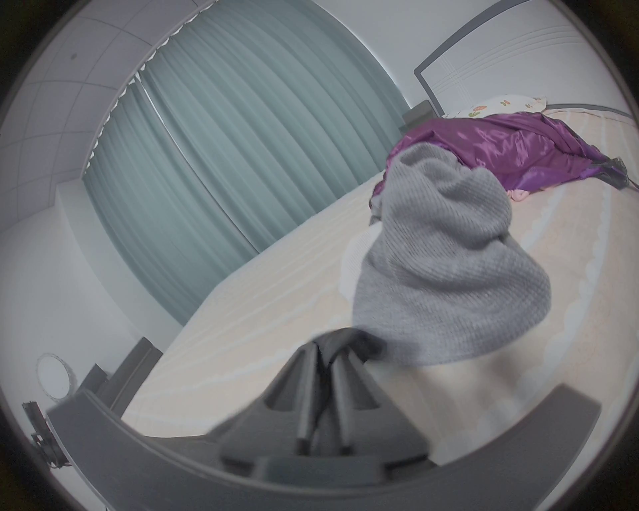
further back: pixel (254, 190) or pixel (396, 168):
pixel (254, 190)
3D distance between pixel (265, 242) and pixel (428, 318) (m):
1.42
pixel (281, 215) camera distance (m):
1.33
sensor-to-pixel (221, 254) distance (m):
1.45
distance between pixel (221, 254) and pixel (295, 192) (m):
0.87
